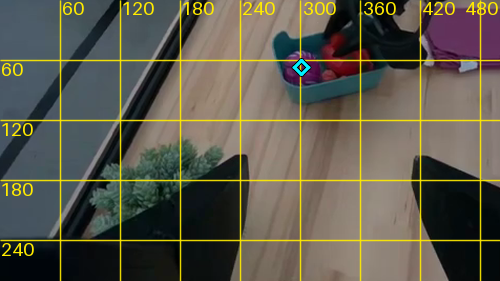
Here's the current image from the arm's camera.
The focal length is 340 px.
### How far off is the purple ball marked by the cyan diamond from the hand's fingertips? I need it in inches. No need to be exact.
14 inches

